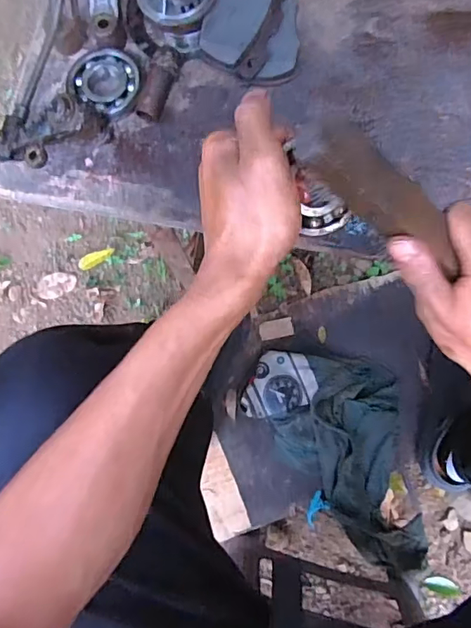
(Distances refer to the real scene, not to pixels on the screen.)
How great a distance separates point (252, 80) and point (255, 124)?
0.23 metres

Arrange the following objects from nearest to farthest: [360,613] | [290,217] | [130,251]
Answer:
[290,217]
[360,613]
[130,251]

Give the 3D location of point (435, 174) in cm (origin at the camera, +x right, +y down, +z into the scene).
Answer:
(18.7, -13.0, 46.0)

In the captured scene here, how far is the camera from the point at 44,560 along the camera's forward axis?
10.83 inches

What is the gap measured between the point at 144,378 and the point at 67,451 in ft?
0.20

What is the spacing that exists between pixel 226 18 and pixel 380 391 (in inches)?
22.90

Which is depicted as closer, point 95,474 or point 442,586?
point 95,474

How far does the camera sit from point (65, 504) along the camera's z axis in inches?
10.99

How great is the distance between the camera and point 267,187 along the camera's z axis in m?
0.28

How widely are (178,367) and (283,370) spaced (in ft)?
1.78

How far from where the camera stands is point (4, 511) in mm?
282

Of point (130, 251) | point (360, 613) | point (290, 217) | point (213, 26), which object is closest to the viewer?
point (290, 217)

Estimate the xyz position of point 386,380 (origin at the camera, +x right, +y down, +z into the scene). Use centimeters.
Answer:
(24.8, 10.9, 81.2)

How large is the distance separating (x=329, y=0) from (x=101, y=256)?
0.56 meters

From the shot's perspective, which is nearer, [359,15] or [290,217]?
[290,217]

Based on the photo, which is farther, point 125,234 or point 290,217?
point 125,234

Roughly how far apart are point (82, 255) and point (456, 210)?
731mm

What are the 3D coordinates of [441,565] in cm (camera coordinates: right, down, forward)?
(32.0, 39.0, 76.5)

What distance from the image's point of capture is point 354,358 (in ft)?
2.72

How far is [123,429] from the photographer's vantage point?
286mm

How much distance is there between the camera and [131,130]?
1.612ft

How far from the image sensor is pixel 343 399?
2.671ft

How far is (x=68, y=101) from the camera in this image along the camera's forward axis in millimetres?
431
